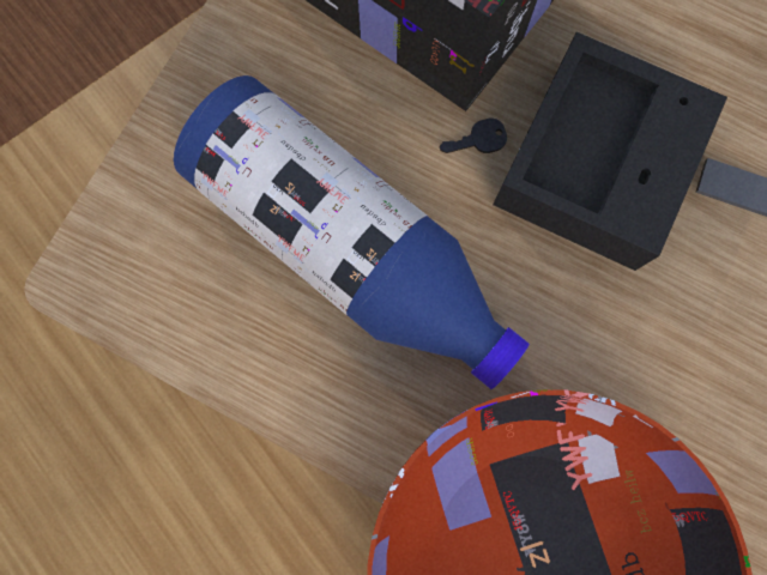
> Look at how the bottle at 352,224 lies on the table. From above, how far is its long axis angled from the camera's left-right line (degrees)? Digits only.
40
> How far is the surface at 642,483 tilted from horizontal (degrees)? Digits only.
43
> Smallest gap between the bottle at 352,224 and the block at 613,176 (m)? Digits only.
0.04
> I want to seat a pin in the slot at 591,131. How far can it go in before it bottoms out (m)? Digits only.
0.01
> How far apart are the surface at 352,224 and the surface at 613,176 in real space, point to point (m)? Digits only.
0.15
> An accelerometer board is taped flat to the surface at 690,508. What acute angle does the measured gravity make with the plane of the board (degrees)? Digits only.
26
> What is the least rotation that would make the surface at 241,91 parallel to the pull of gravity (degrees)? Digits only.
59
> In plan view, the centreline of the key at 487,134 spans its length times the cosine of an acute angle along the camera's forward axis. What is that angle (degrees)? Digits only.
76
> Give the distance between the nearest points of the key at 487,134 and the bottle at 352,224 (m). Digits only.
0.05
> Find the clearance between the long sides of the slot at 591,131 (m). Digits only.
0.04
